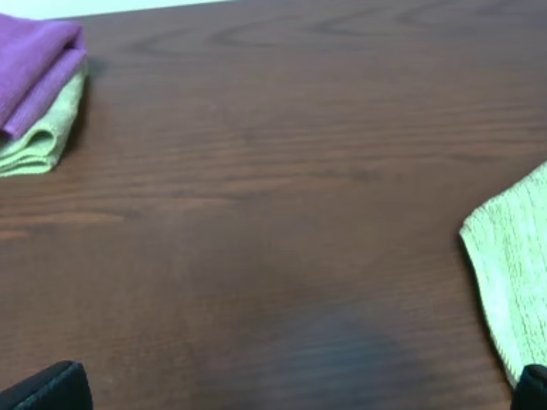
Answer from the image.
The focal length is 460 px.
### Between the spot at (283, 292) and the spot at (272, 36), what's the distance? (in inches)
about 12.9 inches

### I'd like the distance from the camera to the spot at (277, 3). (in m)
about 0.558 metres

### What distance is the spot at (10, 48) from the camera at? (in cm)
about 37.4 centimetres

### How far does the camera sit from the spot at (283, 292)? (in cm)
about 26.6 centimetres

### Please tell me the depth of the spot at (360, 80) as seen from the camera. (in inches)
about 16.8 inches

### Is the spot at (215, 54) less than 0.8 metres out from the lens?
yes

